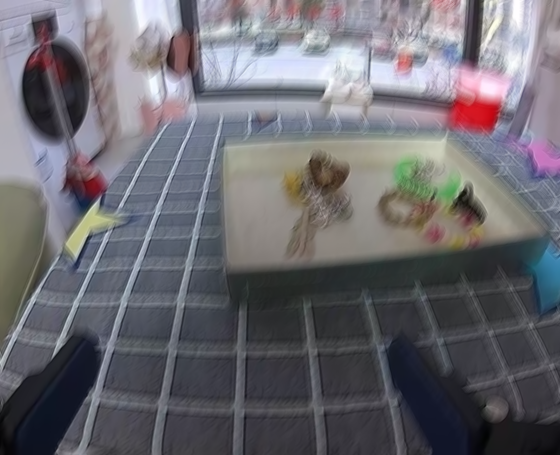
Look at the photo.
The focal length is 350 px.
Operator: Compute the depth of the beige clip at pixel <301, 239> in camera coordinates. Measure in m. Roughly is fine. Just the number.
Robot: 0.28
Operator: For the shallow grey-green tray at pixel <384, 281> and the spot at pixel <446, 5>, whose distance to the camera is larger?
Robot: spot at pixel <446, 5>
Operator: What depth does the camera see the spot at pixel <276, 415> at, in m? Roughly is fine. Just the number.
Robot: 0.17
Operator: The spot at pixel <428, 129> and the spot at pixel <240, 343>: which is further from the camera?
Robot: spot at pixel <428, 129>
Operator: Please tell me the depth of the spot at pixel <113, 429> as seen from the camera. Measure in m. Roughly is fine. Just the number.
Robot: 0.15
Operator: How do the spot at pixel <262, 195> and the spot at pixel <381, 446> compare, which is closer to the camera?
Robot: spot at pixel <381, 446>
